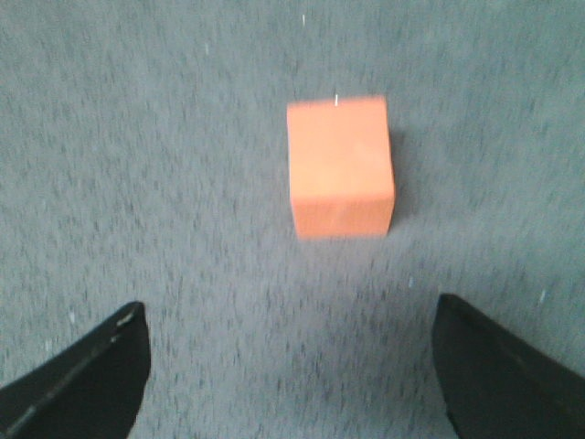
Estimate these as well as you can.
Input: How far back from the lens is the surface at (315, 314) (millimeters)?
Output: It's roughly 281 millimeters from the lens.
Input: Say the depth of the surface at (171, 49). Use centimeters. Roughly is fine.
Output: Estimated at 39 centimeters.
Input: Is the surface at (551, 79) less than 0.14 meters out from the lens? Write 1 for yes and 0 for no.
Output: 0
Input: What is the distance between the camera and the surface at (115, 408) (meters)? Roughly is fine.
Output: I'd say 0.09 meters.
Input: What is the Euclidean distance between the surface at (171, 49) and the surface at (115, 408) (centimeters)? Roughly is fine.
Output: Close to 35 centimeters.
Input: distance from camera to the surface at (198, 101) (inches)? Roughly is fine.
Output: About 14 inches from the camera.
